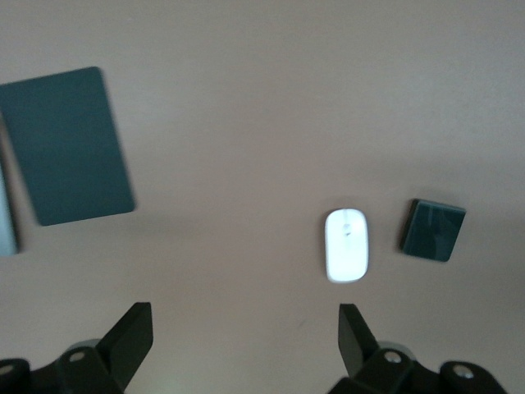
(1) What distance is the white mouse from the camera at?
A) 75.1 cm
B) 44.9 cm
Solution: B) 44.9 cm
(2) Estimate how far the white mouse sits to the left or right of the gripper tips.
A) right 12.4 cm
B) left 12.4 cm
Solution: A) right 12.4 cm
